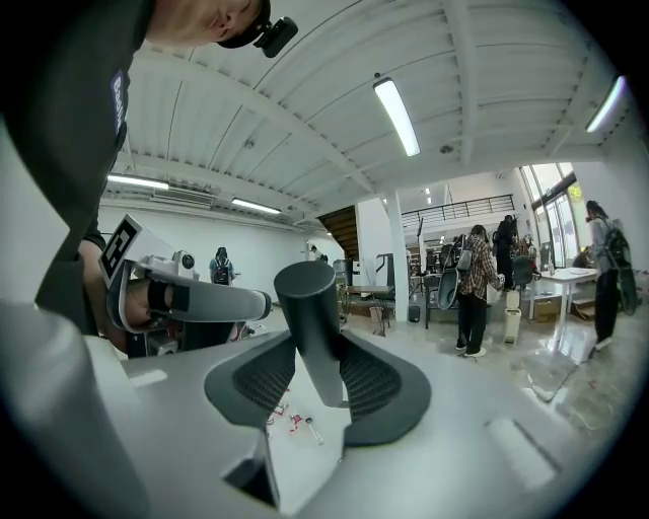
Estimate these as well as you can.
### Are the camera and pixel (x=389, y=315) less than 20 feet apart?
yes

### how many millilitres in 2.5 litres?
2.5 litres is 2500 millilitres.

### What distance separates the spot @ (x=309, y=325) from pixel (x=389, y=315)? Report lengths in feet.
about 11.3 feet

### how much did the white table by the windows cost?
Can't tell the table's price from a photo.

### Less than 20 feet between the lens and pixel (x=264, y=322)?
yes

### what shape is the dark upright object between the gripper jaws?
roughly cylindrical

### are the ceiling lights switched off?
no, they're on

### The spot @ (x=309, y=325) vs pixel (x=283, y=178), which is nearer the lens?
the spot @ (x=309, y=325)

